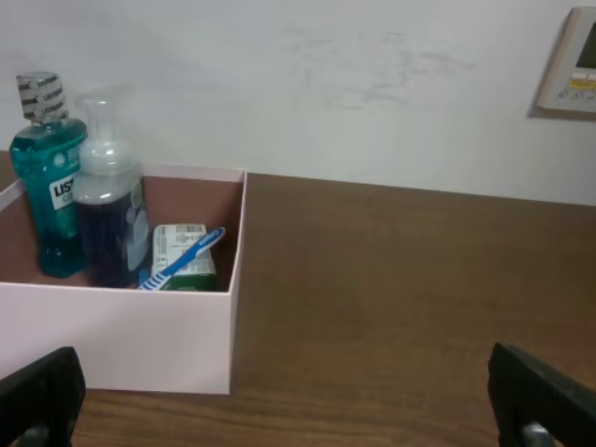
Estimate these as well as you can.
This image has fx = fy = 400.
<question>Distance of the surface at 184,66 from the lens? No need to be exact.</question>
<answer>0.55 m.</answer>
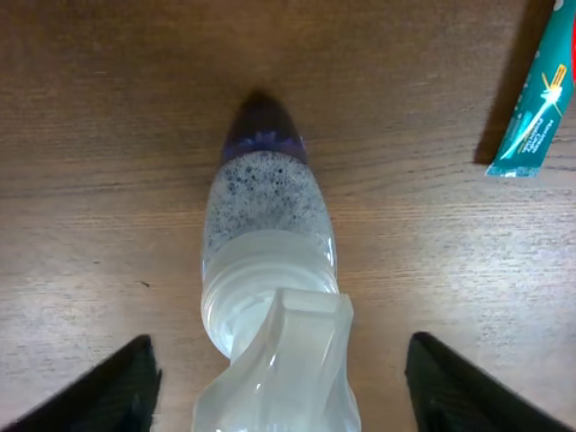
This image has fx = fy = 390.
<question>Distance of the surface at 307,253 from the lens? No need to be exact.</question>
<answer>0.12 m.</answer>
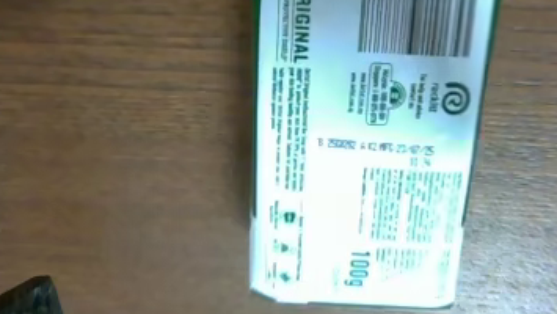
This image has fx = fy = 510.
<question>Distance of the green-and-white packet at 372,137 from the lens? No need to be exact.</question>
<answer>0.12 m.</answer>
